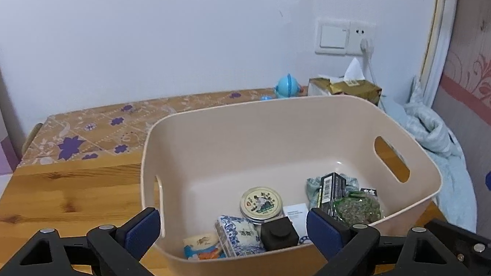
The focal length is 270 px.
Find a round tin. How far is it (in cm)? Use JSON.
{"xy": [262, 203], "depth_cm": 33.4}
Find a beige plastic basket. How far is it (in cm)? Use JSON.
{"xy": [205, 157], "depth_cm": 36.4}
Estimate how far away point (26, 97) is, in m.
0.529
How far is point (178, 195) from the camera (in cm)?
35.8
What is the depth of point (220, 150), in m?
0.364
